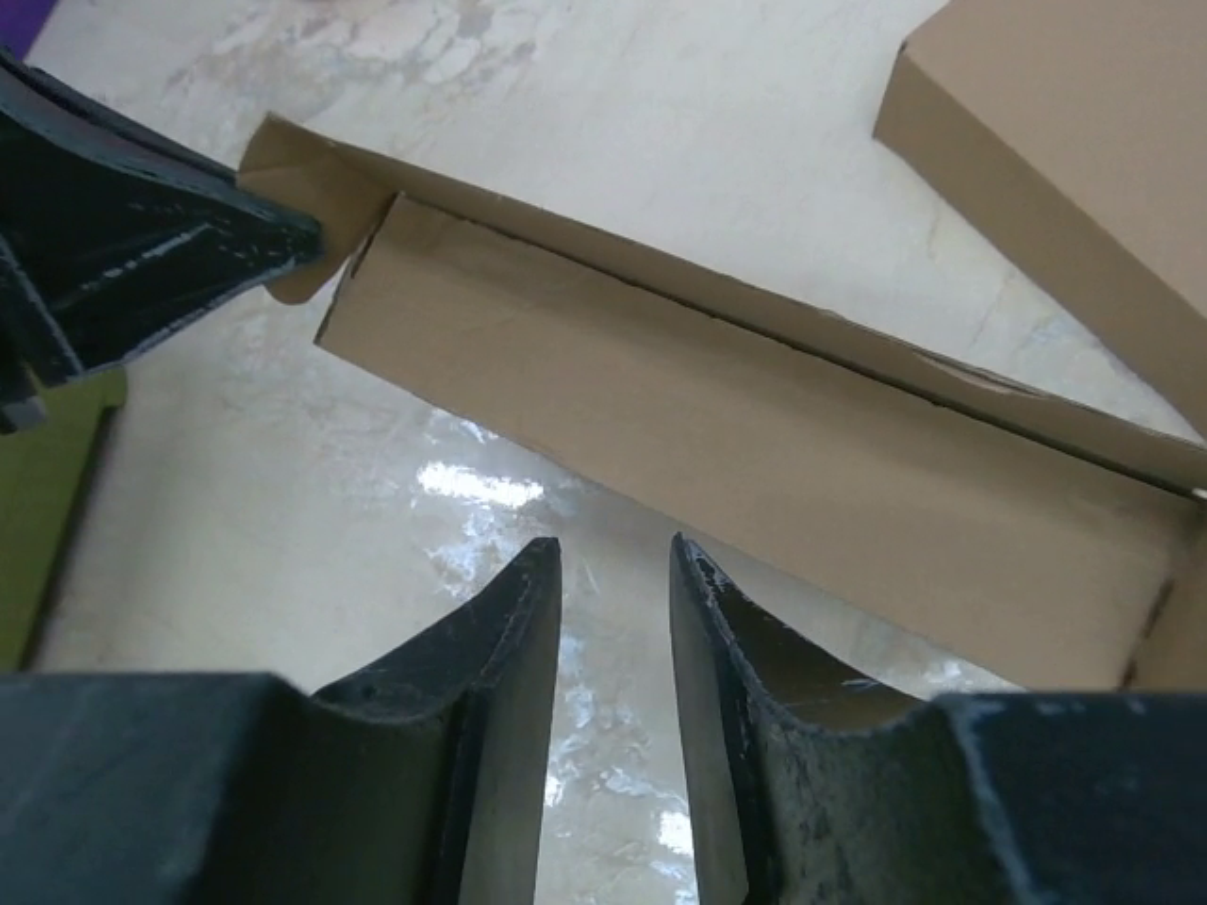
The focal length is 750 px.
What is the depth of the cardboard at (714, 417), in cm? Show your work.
Real size ≈ 6.7 cm
Endpoints: (678, 517), (760, 291)
Size in pixels = √((760 − 678)² + (517 − 291)²) = 240 px
Depth = focal length × real size / size in pixels = 750 × 6.7 / 240 = 20.9 cm
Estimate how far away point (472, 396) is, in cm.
23.7
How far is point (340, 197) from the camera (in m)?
0.235
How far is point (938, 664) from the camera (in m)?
0.352
